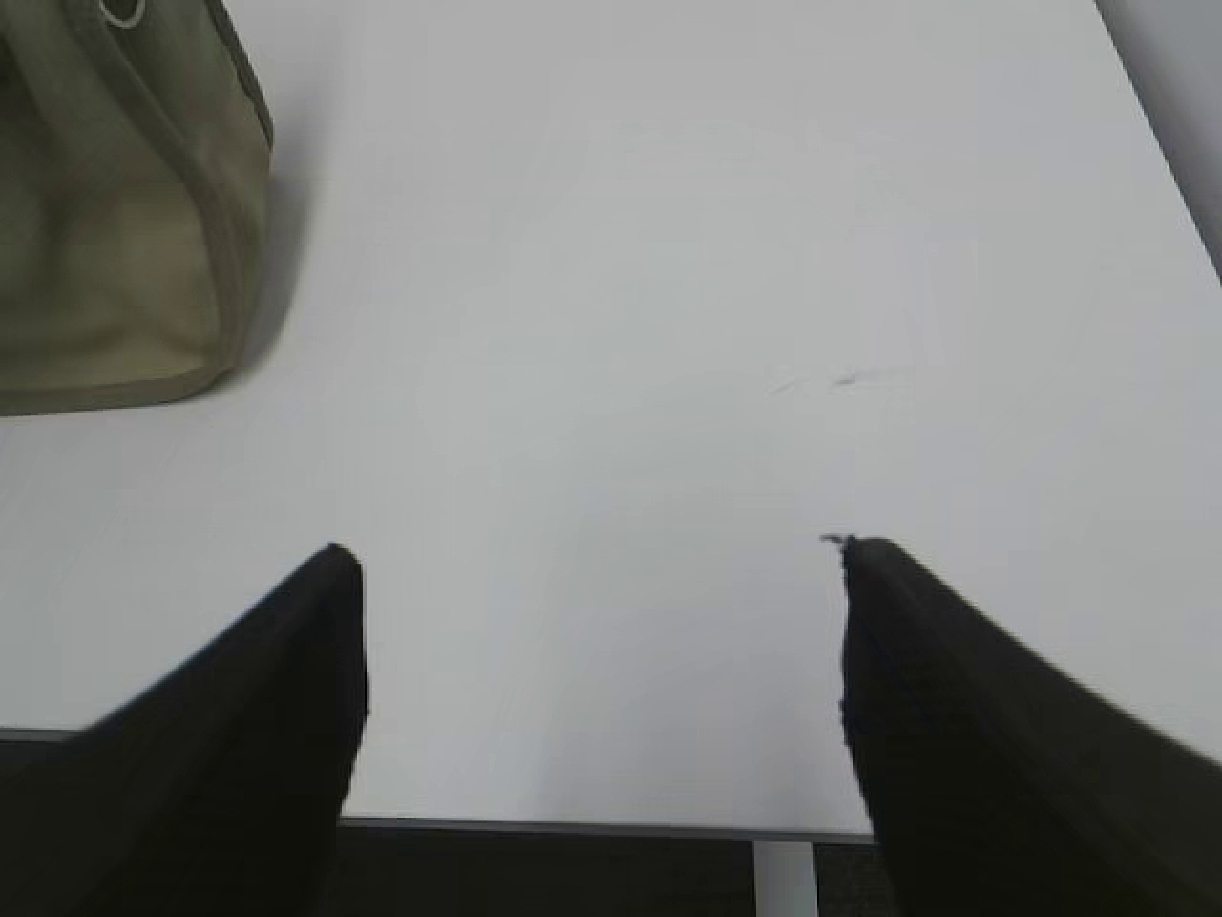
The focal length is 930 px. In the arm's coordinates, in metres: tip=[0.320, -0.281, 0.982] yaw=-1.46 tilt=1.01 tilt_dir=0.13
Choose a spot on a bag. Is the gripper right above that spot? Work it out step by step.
Bag: at (115, 230)
Going straight down, the gripper lands at: (614, 870)
Offset right in the picture ≈ -0.182 m
Offset up in the picture ≈ 0.210 m
Picture right, in the arm's axes = (cos(yaw), sin(yaw)) = (cos(-1.46), sin(-1.46)) = (0.111, -0.994)
Picture up, in the arm's axes = (-sin(yaw), cos(yaw)) = (0.994, 0.111)
Move = offset right × picture right + offset up × picture up = -0.182 × (0.111, -0.994) + 0.210 × (0.994, 0.111) = (0.189, 0.204) m
Goal = tip + move = (0.320, -0.281) + (0.189, 0.204) = (0.509, -0.077) m
Distance to move = √(0.189² + 0.204²) = 0.278 m
Lined up (within 0.02 m)? 0.278 ≥ 0.02, so no
